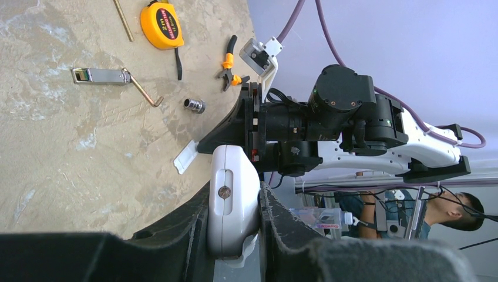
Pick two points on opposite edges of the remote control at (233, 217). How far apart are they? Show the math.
Physical size ≈ 4.6 cm
Edges: (231, 258), (238, 145)
Apparent size = √((238 - 231)² + (258 - 145)²) = 113 px
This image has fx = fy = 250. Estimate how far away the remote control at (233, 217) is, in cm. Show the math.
Depth = focal length × physical size / apparent size = 250 × 4.6 / 113 = 10.2 cm
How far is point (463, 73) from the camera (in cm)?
61.1
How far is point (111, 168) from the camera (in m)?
0.26
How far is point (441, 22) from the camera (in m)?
0.58
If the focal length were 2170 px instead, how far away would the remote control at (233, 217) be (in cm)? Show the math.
Depth = focal length × physical size / apparent size = 2170 × 4.6 / 113 = 88.3 cm
